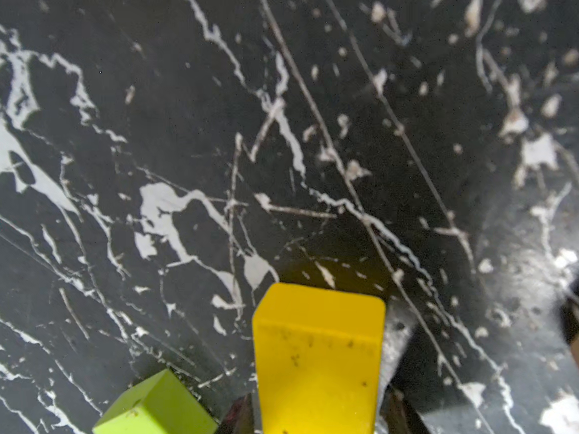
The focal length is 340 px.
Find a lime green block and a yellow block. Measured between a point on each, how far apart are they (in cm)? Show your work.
Lime green block: pixel (157, 427), depth ≈ 10.3 cm
Yellow block: pixel (318, 331), depth ≈ 7.3 cm
Gap in the image plane ≈ 6.2 cm
Depth gap = 10.3 - 7.3 = 3.0 cm
Total distance = √(gap in the image plane² + depth gap²) = √(6.2² + 3.0²) = 6.9 cm
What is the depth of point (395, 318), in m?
0.086
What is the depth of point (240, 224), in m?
0.087
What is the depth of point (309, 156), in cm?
7.6
